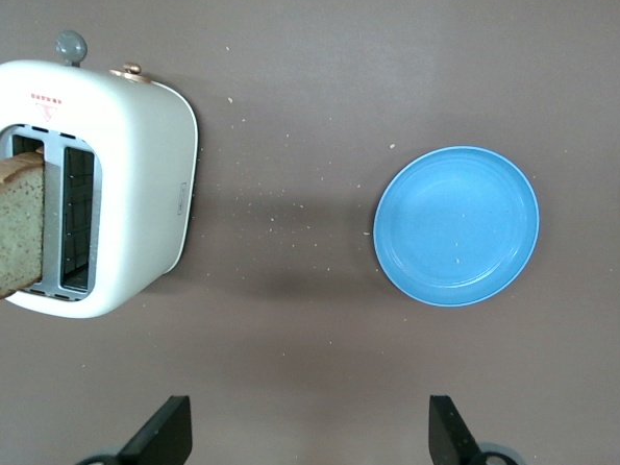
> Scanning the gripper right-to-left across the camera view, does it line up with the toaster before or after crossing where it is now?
after
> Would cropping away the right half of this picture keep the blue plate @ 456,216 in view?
no
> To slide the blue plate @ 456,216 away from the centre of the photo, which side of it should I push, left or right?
left
